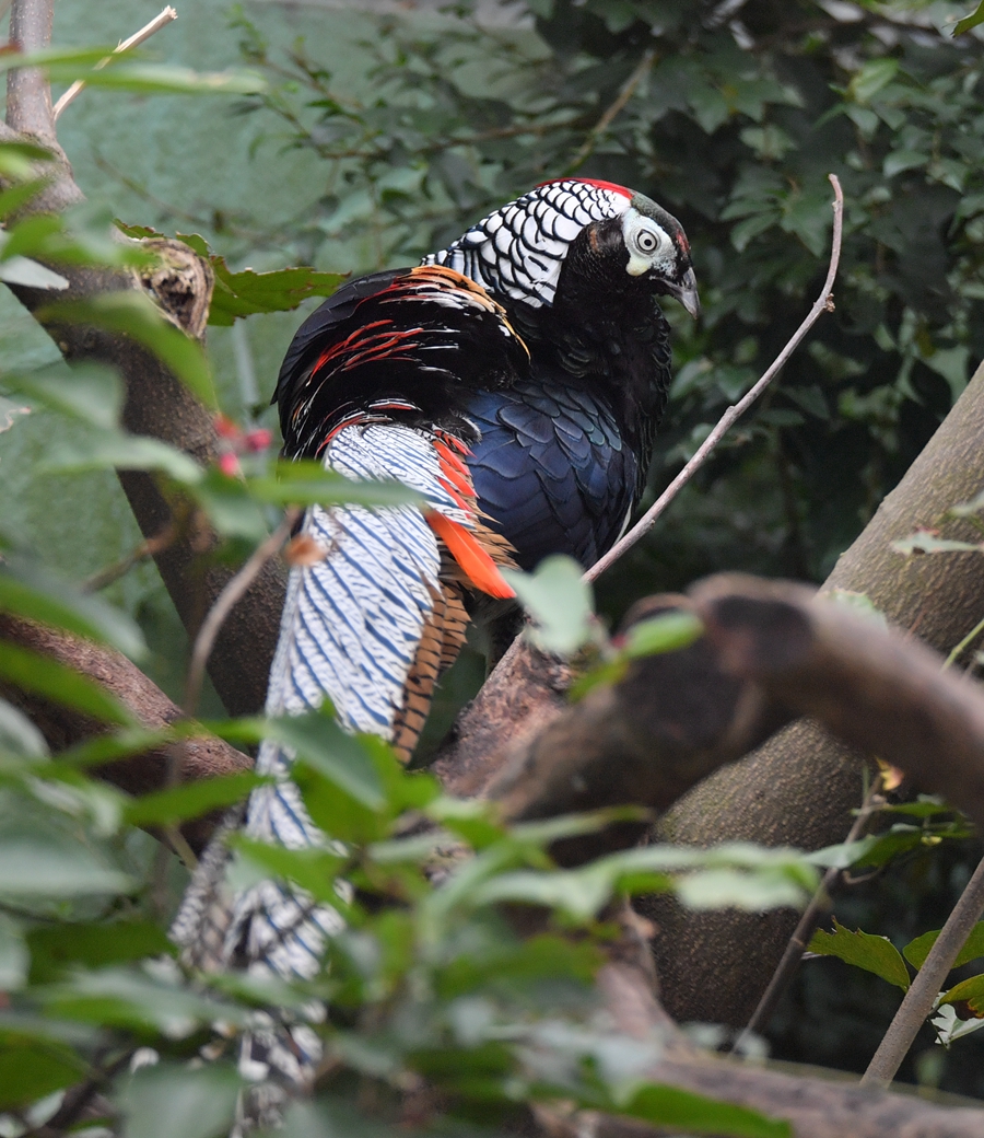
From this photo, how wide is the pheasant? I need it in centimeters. 17.1 cm
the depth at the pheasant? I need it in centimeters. 91.8 cm
